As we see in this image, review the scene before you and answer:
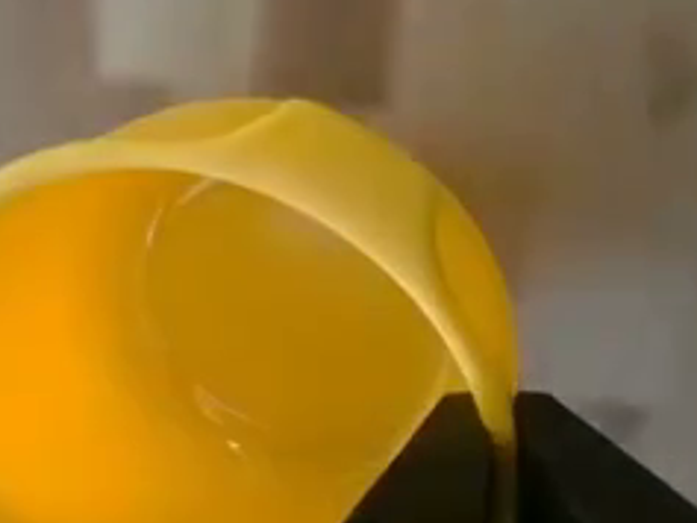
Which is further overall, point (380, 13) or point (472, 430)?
point (380, 13)

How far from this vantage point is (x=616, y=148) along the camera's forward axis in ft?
0.426

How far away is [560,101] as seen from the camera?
0.425ft

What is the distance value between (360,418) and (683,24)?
0.239 ft

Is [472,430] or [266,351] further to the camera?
[266,351]

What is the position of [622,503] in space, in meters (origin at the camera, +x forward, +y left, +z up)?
(0.075, -0.022, -0.020)

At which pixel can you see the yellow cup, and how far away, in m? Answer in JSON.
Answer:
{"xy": [177, 374], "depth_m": 0.148}

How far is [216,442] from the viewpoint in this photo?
0.479ft

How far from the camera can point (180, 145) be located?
110mm

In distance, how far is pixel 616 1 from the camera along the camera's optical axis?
0.123m

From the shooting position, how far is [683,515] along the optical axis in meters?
0.073

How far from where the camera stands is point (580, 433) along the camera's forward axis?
3.60 inches

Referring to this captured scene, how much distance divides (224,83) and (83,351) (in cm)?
4.3

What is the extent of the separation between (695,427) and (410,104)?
65mm

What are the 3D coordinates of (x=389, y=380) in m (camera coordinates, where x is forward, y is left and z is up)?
(0.142, -0.006, -0.018)

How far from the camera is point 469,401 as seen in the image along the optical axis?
0.102m

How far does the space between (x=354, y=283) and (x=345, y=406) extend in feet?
0.065
